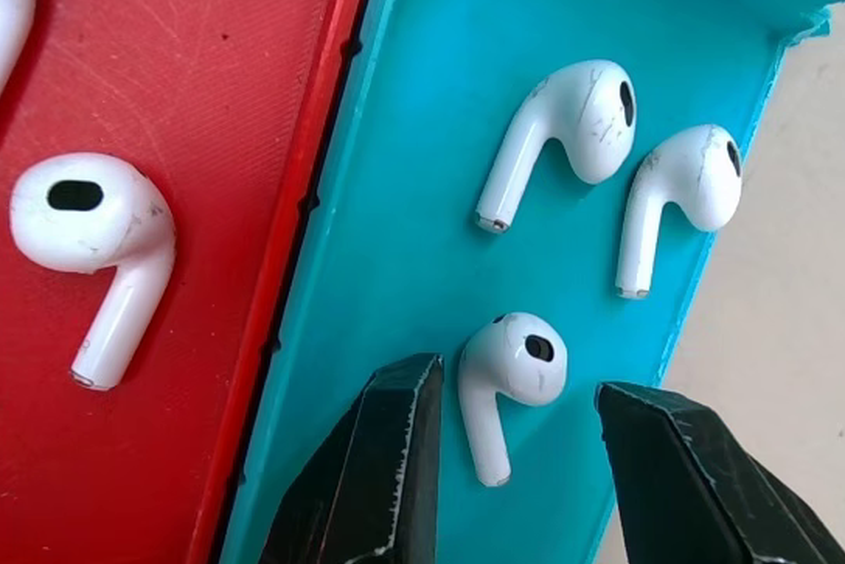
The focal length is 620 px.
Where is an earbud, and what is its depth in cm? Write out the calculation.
Position in the image: (89, 213)
Endpoints: (62, 156), (141, 338)
Size in the image = √((141 − 62)² + (338 − 156)²) = 198 px
Actual size ≈ 2.5 cm
Distance from the camera = focal length × actual size / size in the image = 620 × 2.5 / 198 = 7.8 cm
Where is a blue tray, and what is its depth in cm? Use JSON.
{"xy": [399, 275], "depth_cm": 9.9}
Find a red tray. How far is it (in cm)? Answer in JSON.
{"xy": [210, 87], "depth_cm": 8.5}
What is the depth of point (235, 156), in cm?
8.8
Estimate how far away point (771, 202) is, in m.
0.127
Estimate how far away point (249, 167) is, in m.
0.088
